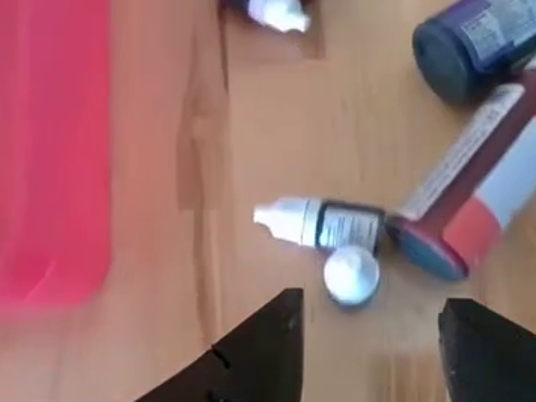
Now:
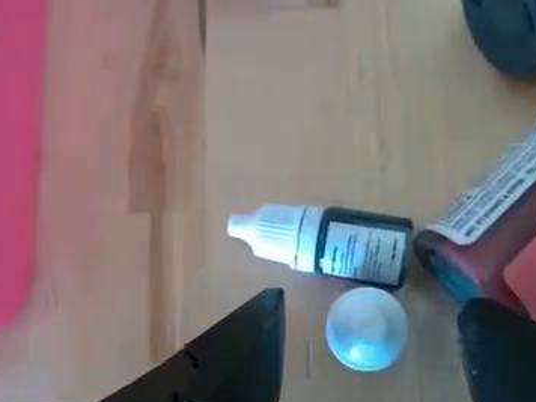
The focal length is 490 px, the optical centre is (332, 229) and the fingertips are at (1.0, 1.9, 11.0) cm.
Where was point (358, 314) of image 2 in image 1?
[344, 259]
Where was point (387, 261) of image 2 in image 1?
[366, 235]
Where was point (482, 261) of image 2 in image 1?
[429, 230]
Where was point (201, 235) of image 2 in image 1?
[231, 226]
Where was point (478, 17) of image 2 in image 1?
[424, 63]
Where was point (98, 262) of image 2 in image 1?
[157, 248]
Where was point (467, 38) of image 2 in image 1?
[419, 77]
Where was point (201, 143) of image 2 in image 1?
[229, 163]
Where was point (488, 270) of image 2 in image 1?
[434, 235]
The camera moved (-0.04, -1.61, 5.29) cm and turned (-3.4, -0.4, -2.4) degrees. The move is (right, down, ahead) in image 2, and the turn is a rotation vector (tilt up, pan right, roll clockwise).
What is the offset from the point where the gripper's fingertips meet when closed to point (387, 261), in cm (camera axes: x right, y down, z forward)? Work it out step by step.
Same point in image 1: (366, 235)
Lens distortion: small
With the camera's turn undone = (366, 235) rotated by (3.4, 0.4, 2.4) degrees = (370, 207)
Disparity in y = 207 - 261 = -54 px
Pixels from centre = 207 - 229 = -22 px
Depth = (focal length * move down - pixels from centre * move ahead) / disparity = (490 * (-1.61) - (-22) * 5.29) / (-54) = (-788.9 - (-116.38)) / (-54) = -672.52 / (-54) = 12.5 cm
Right of the camera = (x - centre x) * depth / focal length = (387 - 332) * 12.5 / 490 = 1.4 cm
Down from the camera = (y - centre y) * depth / focal length = (261 - 229) * 12.5 / 490 = 0.8 cm
Offset = (right, down, depth) - fingertips = (1.4, 0.8, 12.5) - (1.0, 1.9, 11.0) = (0.4, -1.1, 1.5) cm
Between the fingers? no
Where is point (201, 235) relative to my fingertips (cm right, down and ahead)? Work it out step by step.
Same point in image 1: (231, 226)
Lens distortion: small
With the camera's turn undone = (231, 226) rotated by (3.4, 0.4, 2.4) degrees = (235, 193)
Disparity in y = 193 - 235 = -42 px
Pixels from centre = 193 - 229 = -36 px
Depth = (focal length * move down - pixels from centre * move ahead) / disparity = (490 * (-1.61) - (-36) * 5.29) / (-42) = (-788.9 - (-190.44)) / (-42) = -598.46 / (-42) = 14.2 cm
Right of the camera = (x - centre x) * depth / focal length = (201 - 332) * 14.2 / 490 = -3.8 cm
Down from the camera = (y - centre y) * depth / focal length = (235 - 229) * 14.2 / 490 = 0.2 cm
Offset = (right, down, depth) - fingertips = (-3.8, 0.2, 14.2) - (1.0, 1.9, 11.0) = (-4.8, -1.7, 3.2) cm
Between the fingers? no
